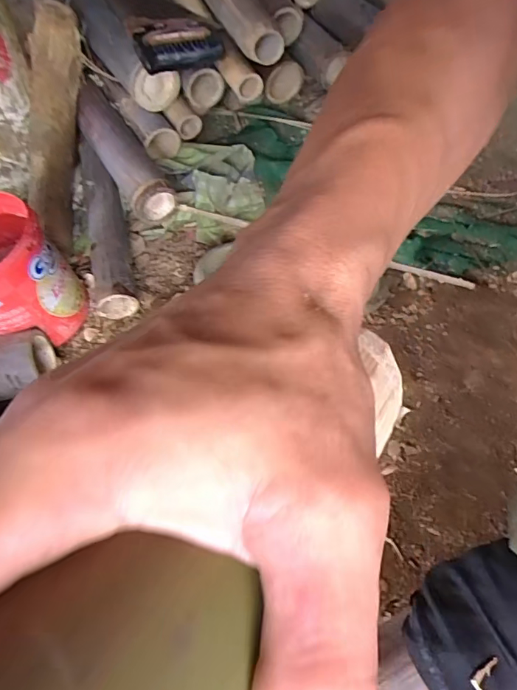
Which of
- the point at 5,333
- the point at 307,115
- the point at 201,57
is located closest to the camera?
the point at 5,333

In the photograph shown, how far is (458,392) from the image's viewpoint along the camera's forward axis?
550 millimetres

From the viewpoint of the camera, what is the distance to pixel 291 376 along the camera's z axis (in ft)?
0.338

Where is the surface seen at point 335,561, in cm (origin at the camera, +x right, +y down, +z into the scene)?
(1.4, 4.1, 8.9)

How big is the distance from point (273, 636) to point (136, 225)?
67.8 centimetres

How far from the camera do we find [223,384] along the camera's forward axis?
0.316 ft

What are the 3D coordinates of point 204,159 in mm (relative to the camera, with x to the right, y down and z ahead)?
(-82, -283, 713)

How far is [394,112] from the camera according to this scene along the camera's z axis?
15.9cm

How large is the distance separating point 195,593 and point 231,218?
631 millimetres

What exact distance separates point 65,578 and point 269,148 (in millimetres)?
779

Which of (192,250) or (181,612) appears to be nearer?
(181,612)

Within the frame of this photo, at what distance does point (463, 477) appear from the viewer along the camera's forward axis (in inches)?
19.65

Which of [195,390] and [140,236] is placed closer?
[195,390]

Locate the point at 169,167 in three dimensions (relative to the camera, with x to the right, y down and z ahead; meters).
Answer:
(-0.136, -0.270, 0.712)

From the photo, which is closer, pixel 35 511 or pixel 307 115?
pixel 35 511

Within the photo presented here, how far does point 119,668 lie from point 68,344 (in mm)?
595

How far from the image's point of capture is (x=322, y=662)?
0.084 metres

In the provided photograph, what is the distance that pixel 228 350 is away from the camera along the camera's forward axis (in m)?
0.102

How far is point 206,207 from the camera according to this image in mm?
687

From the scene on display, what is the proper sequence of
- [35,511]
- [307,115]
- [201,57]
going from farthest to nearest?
[307,115] > [201,57] > [35,511]

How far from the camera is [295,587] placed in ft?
0.292

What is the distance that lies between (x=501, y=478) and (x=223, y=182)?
52.4 centimetres

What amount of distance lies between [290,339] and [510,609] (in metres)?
0.343
